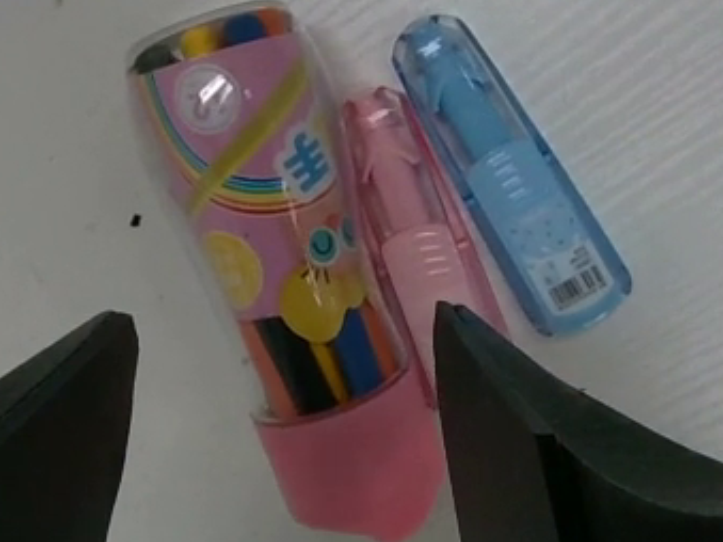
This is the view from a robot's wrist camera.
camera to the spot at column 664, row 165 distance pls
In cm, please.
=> 21.1 cm
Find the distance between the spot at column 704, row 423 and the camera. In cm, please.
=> 22.2 cm
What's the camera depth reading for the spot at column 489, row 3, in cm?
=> 20.9 cm
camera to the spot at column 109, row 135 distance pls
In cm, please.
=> 23.2 cm
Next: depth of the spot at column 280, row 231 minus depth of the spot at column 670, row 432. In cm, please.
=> -3.7 cm
